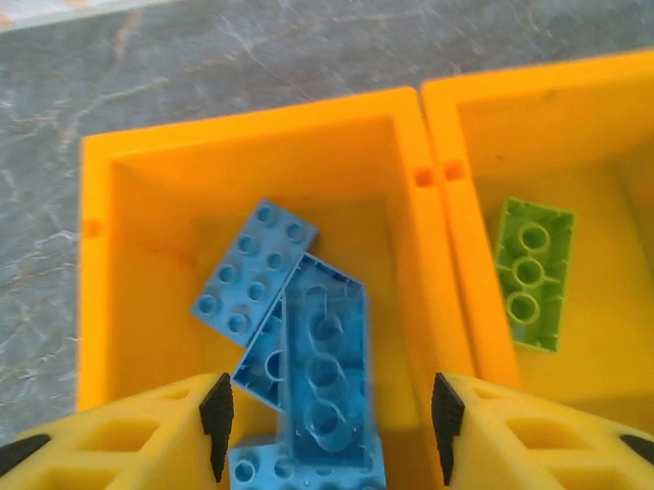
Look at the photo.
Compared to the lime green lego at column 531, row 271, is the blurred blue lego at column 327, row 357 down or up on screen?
down
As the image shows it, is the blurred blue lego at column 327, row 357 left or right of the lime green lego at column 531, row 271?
left
